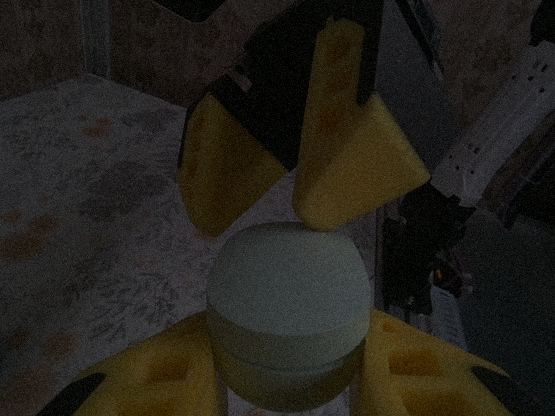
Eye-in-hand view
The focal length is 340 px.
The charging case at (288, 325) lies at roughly 65 mm from the camera.
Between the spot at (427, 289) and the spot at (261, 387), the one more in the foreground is the spot at (261, 387).
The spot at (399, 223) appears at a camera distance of 625 mm.
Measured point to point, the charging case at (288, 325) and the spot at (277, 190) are 551 mm apart.
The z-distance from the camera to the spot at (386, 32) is 90 mm.
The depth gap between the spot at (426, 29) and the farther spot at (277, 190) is 492 mm.
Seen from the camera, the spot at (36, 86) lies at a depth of 696 mm.
